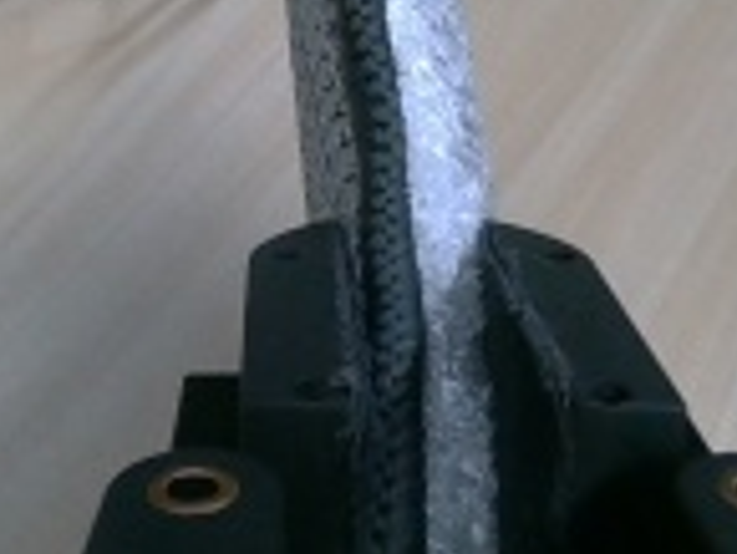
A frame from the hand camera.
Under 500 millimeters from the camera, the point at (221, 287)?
Yes.
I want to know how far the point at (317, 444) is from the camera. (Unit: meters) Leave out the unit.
0.078
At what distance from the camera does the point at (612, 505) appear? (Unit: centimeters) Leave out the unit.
8.0
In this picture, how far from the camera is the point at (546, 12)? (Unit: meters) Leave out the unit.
0.284
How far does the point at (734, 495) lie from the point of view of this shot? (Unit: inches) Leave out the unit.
2.9
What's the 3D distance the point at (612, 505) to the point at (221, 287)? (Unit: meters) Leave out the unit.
0.147
